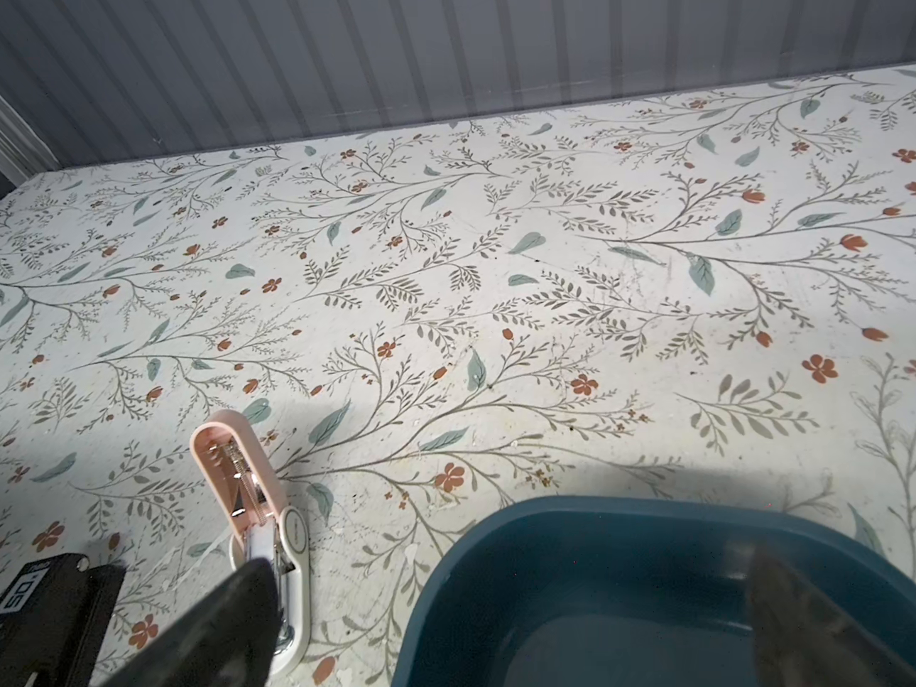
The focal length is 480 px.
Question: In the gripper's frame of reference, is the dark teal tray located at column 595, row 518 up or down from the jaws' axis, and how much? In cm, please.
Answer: Down 5.1 cm

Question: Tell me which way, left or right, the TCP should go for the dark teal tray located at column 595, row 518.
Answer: Right

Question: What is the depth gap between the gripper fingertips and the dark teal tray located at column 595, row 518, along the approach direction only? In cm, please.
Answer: 6.0 cm

